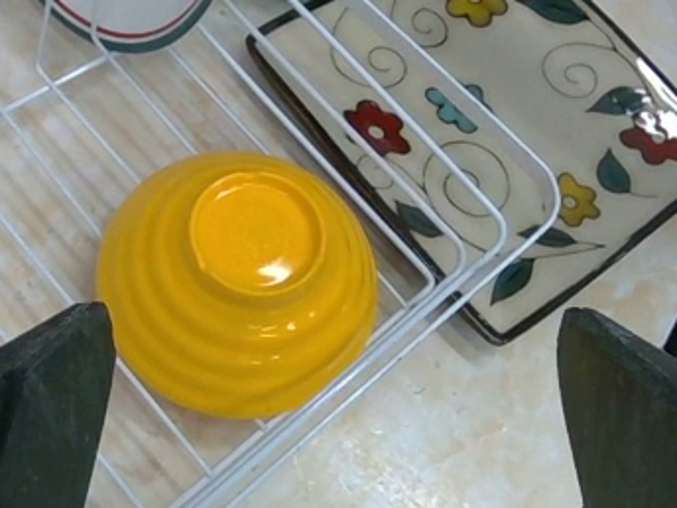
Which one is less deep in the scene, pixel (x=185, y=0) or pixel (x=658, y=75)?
pixel (x=185, y=0)

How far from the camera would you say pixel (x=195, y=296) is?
~33.5 centimeters

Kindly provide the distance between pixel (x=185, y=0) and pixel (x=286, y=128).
~10.0 centimeters

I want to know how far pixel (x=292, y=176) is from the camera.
~37.2 centimeters

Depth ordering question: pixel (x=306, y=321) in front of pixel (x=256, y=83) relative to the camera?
yes

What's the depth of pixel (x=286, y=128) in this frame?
~45.6 centimeters

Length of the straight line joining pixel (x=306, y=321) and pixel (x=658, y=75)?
~29.7 centimeters

